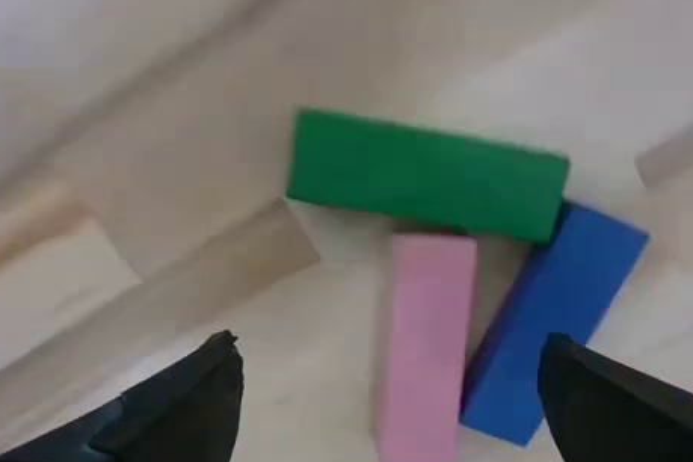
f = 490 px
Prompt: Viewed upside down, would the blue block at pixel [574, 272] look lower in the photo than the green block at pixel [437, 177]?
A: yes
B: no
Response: B: no

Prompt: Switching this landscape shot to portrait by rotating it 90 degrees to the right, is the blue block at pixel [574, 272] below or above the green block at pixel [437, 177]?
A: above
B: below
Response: B: below

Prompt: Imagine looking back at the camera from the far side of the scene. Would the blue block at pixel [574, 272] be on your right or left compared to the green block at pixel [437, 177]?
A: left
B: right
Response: A: left

